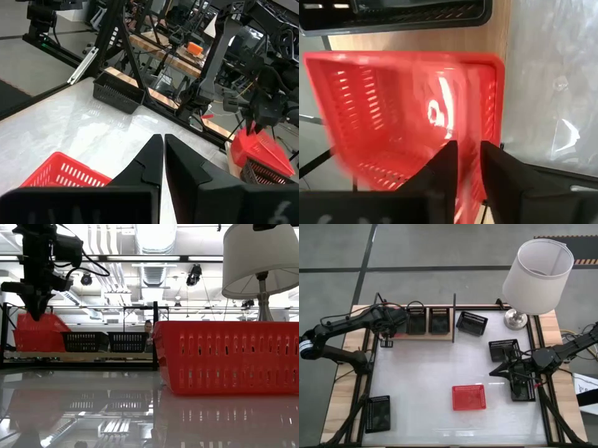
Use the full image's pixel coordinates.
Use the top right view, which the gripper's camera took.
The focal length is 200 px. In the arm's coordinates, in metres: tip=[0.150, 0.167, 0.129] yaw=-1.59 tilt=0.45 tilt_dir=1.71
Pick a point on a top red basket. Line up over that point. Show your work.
Top red basket: pixel (410, 119)
Spot straight below the gripper: (512, 87)
Offset right in the image ≈ -0.104 m
Offset up in the image ≈ -0.039 m
Image right, in the arm's axes = (cos(yaw), sin(yaw)) = (cos(-1.59), sin(-1.59)) = (-0.019, -1.000)
Image up, in the arm's axes = (-sin(yaw), cos(yaw)) = (1.000, -0.019)
Move = offset right × image right + offset up × image up = -0.104 × (-0.019, -1.000) + (-0.039) × (1.000, -0.019) = (-0.037, 0.105) m
Target = tip + move = (0.150, 0.167) + (-0.037, 0.105) = (0.113, 0.272) m
Length of the move = √((-0.037)² + 0.105²) = 0.111 m
Already lined up (within 0.02 m)? 0.111 ≥ 0.02, so no
